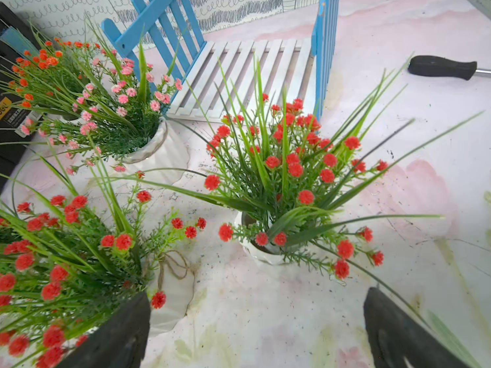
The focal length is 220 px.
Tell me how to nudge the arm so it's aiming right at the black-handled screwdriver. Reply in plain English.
The offset is 26.6 cm to the right and 7.8 cm up.

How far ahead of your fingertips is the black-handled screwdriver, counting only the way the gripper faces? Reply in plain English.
Something like 32.2 cm.

